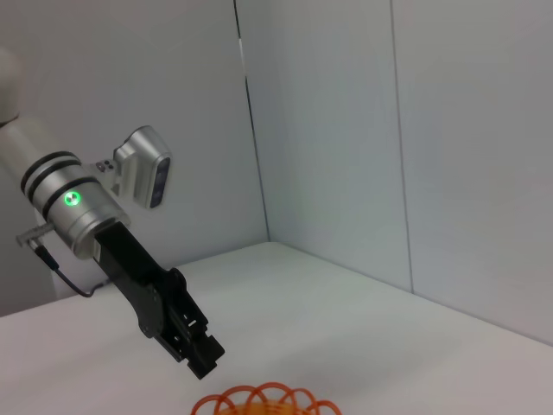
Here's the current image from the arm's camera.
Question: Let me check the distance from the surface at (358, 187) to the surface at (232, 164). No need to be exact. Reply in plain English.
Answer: Somewhere around 330 mm.

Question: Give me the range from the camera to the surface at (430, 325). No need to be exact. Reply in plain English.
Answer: Maybe 608 mm.

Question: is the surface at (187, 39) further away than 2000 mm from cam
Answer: no

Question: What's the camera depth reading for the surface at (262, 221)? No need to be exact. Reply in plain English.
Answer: Depth: 1056 mm.

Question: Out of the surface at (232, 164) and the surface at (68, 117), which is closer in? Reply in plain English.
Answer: The surface at (68, 117) sits closer.

